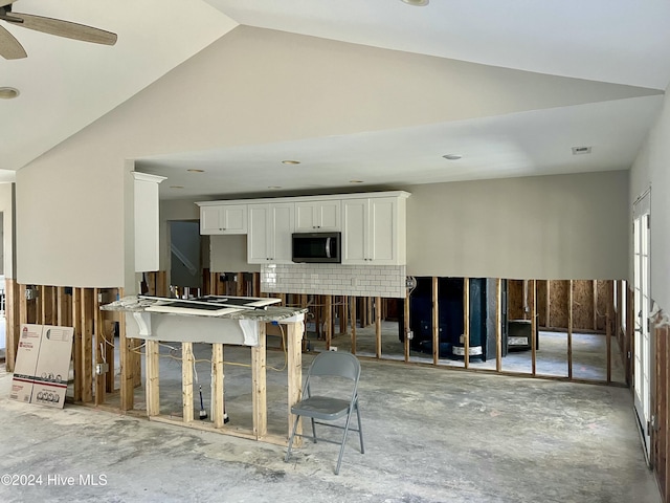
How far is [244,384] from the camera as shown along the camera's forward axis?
5.38 meters

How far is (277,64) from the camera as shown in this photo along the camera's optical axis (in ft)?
12.0

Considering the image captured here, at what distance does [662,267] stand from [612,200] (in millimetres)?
2952

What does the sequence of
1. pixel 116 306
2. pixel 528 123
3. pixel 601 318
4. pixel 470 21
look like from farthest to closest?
pixel 601 318 > pixel 116 306 > pixel 528 123 > pixel 470 21

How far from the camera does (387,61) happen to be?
3.27m

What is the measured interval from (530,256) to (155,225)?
417 centimetres

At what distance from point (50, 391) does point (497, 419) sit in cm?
420

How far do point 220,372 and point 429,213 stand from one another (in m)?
3.43

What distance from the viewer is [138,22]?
3.50 meters

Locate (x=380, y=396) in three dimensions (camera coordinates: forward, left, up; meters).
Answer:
(4.95, -0.46, -1.47)

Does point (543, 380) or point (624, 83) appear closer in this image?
point (624, 83)

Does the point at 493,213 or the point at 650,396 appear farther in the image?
the point at 493,213

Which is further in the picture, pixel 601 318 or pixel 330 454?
pixel 601 318

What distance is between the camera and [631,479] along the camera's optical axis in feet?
10.5

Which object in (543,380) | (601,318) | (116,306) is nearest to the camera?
(116,306)

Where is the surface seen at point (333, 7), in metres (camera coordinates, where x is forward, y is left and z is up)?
(2.75, 0.01, 1.37)

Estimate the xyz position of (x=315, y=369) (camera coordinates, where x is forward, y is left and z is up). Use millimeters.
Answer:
(3781, 150, -913)

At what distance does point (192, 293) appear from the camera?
10031mm

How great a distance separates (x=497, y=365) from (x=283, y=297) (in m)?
3.24

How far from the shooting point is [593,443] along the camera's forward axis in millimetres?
3756

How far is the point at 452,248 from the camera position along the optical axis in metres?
6.14

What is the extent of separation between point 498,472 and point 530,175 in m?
3.48

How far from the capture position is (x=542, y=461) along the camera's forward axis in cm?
345
